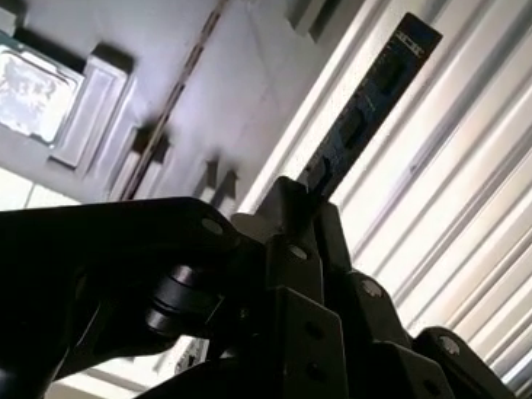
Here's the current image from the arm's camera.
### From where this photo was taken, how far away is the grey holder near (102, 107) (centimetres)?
roughly 24.5 cm

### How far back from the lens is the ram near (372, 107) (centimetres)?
roughly 13.7 cm

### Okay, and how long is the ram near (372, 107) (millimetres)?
roughly 50 mm

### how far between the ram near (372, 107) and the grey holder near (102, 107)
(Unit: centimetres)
roughly 14.7 cm

